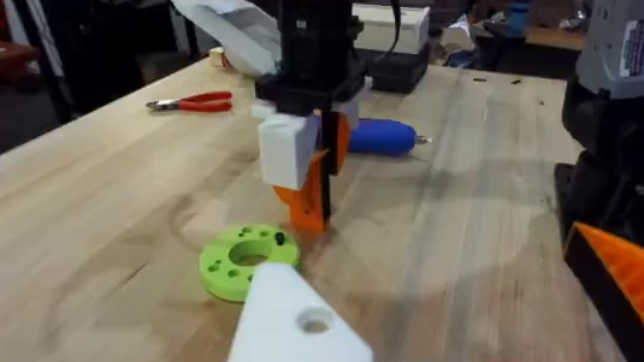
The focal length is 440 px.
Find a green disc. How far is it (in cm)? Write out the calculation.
Location: (252, 244)
Edge pixels: (203, 285), (286, 233)
Size in the image = sqrt((286 - 203)^2 + (285 - 233)^2) = 98 px
True size ≈ 8.6 cm
Depth = focal length * true size / size in the image = 440 * 8.6 / 98 = 38.6 cm
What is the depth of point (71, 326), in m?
0.347
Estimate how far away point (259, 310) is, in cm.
13.6
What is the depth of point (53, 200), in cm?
48.9
